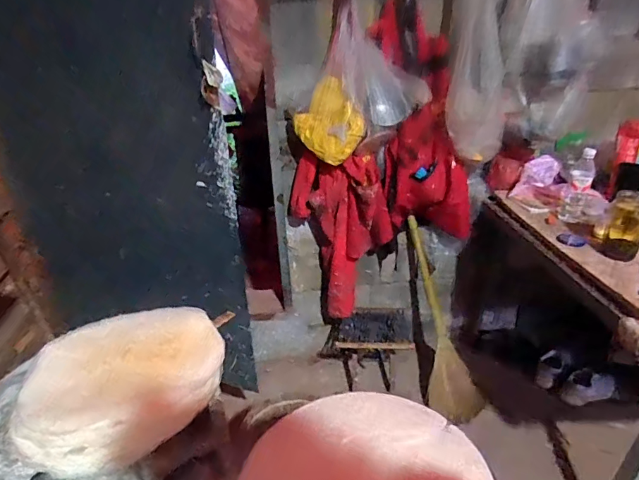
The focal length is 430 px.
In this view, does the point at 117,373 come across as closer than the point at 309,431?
No

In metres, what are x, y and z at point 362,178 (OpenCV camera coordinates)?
(0.158, -0.224, 1.582)

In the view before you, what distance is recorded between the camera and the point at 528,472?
155.9 centimetres

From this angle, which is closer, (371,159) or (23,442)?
(23,442)

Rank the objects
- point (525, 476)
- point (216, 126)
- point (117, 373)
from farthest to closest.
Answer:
point (525, 476)
point (216, 126)
point (117, 373)

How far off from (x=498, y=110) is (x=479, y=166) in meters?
0.24

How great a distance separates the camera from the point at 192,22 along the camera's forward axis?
3.450 feet

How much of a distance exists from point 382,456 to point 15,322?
63.33 inches

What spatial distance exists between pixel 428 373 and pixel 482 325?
457 mm

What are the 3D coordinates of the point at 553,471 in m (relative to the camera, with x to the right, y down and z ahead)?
(0.820, 0.812, 1.525)

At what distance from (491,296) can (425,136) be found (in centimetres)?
92.2

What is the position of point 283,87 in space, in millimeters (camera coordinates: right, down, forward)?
(-138, -581, 1655)

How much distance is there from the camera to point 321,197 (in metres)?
1.67

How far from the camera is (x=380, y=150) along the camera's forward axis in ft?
5.17

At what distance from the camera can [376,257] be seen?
1.85 meters

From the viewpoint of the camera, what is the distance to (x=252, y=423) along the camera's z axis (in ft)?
4.22

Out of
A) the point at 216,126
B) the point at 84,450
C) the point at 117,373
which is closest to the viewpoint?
the point at 84,450

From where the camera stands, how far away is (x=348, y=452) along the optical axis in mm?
699

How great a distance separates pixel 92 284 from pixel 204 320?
107.8cm

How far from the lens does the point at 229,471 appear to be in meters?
1.05

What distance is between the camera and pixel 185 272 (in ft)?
5.07

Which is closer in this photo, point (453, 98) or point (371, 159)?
point (453, 98)

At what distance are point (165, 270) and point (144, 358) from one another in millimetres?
764
